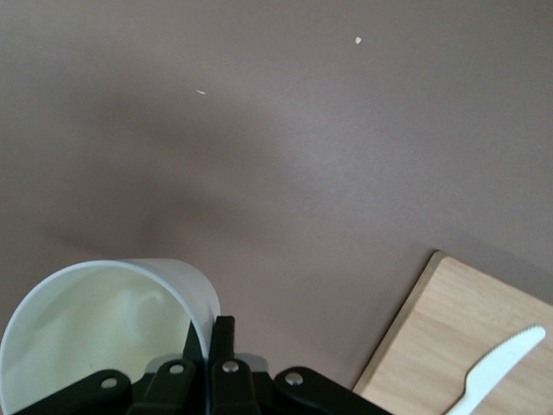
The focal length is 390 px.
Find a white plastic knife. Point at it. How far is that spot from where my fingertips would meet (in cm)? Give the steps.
Where the fingertips would meet: at (212, 337), depth ≈ 16.4 cm
White plastic knife: at (493, 364), depth ≈ 31.1 cm
Forward = object depth - fingertip depth = 31.1 - 16.4 = 14.7 cm
Right of the fingertips ≈ 22.0 cm
Down from the fingertips ≈ 7.7 cm
Distance = √(forward² + right² + down²) = √(14.7² + 22.0² + 7.7²) = 27.6 cm
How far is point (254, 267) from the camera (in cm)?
32.3
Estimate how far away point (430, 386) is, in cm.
31.8
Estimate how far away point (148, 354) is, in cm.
21.2
